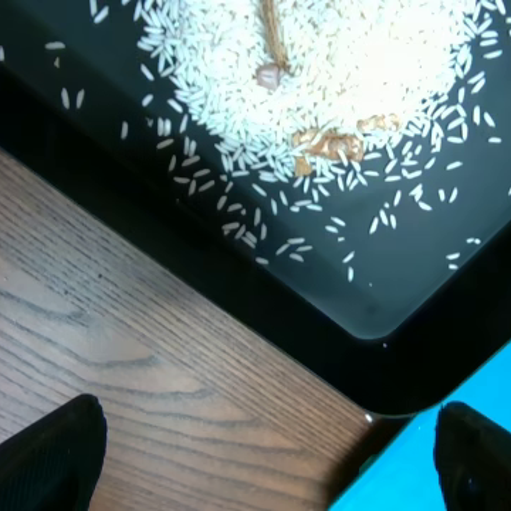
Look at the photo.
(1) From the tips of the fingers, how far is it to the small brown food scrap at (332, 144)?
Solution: 11.7 cm
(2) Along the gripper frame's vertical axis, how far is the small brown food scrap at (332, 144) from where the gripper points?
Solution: up: 3.3 cm
